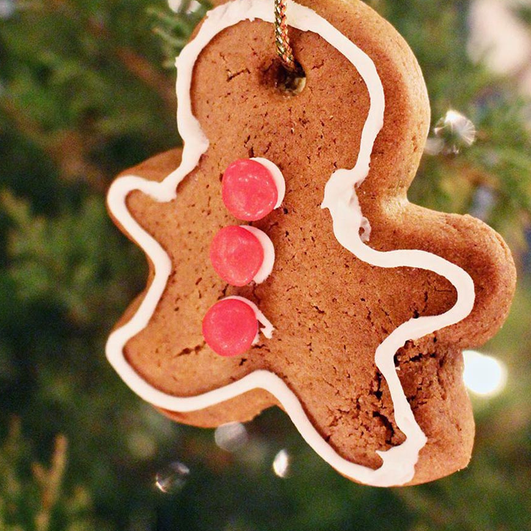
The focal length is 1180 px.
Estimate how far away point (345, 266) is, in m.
0.19
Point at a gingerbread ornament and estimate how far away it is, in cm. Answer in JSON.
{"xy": [304, 229], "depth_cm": 19.6}
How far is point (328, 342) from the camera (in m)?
0.20
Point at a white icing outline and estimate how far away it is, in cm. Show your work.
Location: (344, 235)
Opposite edges: (217, 10), (358, 481)
Size in the image = √((358 − 217)² + (481 − 10)²) = 492 px
True size ≈ 8.2 cm
Distance = focal length × true size ÷ size in the image = 1180 × 8.2 ÷ 492 = 19.7 cm
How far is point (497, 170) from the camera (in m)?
0.26
